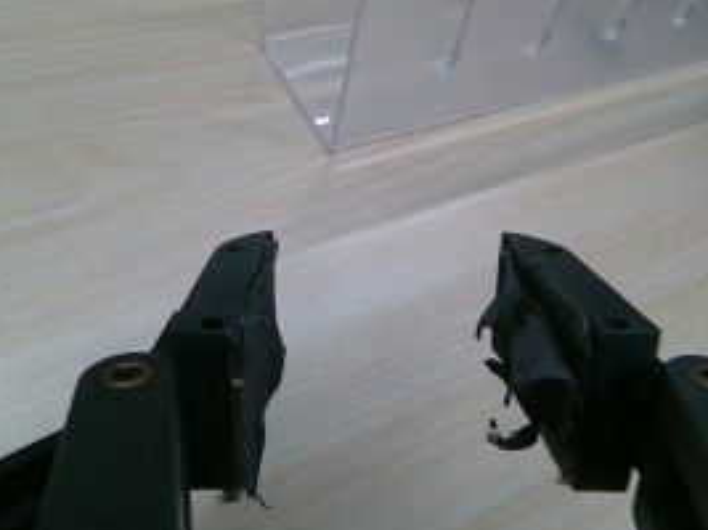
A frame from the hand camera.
How far is pixel column 505, row 43 from me, looking through this camera? In centimeters, please. No need to be exact. Leave out the unit.
Answer: 19
If you measured straight from pixel column 696, row 102 to pixel column 547, row 46 with a ruler, what would you get? In centimeters, please. No need to be exact. Leave out the unit.
Answer: 10
Pixel column 41, row 173 — depth? In centimeters, please. No need to be exact. Leave out the unit.
Answer: 17
